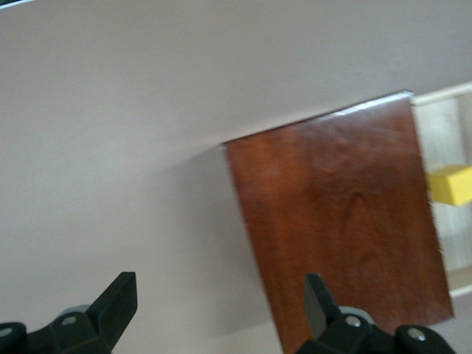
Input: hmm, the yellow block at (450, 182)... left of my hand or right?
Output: right
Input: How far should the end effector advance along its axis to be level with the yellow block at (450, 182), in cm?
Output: 28.2
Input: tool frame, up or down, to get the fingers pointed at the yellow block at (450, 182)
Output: up
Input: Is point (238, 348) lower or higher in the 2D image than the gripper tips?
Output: lower
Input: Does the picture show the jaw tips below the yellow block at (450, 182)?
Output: yes
